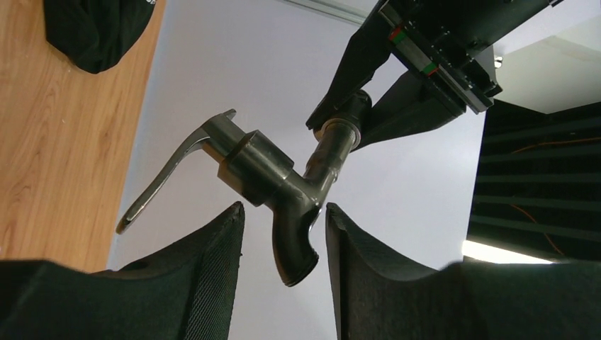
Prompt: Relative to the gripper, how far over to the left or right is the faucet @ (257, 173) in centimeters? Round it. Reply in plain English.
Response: 1 cm to the left, approximately.

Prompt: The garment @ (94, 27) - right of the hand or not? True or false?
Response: False.

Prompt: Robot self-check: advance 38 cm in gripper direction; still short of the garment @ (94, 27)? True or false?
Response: False.

